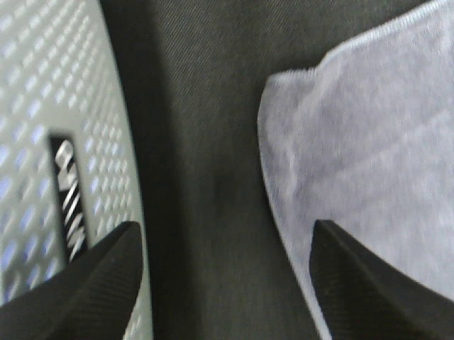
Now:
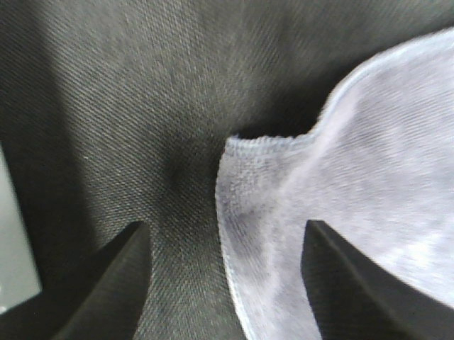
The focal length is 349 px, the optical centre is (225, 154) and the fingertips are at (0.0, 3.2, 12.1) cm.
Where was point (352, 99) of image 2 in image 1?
[339, 62]
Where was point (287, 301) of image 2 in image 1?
[302, 197]
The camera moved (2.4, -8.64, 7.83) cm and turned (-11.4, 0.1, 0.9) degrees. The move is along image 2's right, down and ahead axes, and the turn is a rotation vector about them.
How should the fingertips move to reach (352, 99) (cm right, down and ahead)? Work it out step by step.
Match in image 1: (339, 62)
Lens distortion: small
Corrected for the turn = (339, 62) rotated by (11.4, -0.1, -0.9) degrees = (345, -19)
Parallax in y = -19 − 99 = -118 px
Pixels from centre = -19 − 154 = -173 px
Depth = (focal length × move down − pixels from centre × move ahead) ÷ parallax = (349 × (-8.64) − (-173) × 7.83) ÷ (-118) = (-3015.36 − (-1354.59)) ÷ (-118) = -1660.77 ÷ (-118) = 14.1 cm
Right of the camera = (x − centre x) × depth ÷ focal length = (352 − 225) × 14.1 ÷ 349 = 5.1 cm
Down from the camera = (y − centre y) × depth ÷ focal length = (99 − 154) × 14.1 ÷ 349 = -2.2 cm
Offset = (right, down, depth) − fingertips = (5.1, -2.2, 14.1) − (0.0, 3.2, 12.1) = (5.1, -5.4, 2.0) cm
Between the fingers? no
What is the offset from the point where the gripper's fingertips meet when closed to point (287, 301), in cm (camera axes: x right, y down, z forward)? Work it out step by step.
Match in image 1: (302, 197)
Lens distortion: small
Corrected for the turn = (302, 197) rotated by (11.4, -0.1, -0.9) degrees = (301, 126)
Parallax in y = 126 − 301 = -175 px
Pixels from centre = 126 − 154 = -28 px
Depth = (focal length × move down − pixels from centre × move ahead) ÷ parallax = (349 × (-8.64) − (-28) × 7.83) ÷ (-175) = (-3015.36 − (-219.24)) ÷ (-175) = -2796.12 ÷ (-175) = 16.0 cm
Right of the camera = (x − centre x) × depth ÷ focal length = (287 − 225) × 16.0 ÷ 349 = 2.8 cm
Down from the camera = (y − centre y) × depth ÷ focal length = (301 − 154) × 16.0 ÷ 349 = 6.7 cm
Offset = (right, down, depth) − fingertips = (2.8, 6.7, 16.0) − (0.0, 3.2, 12.1) = (2.8, 3.5, 3.9) cm
Between the fingers? no
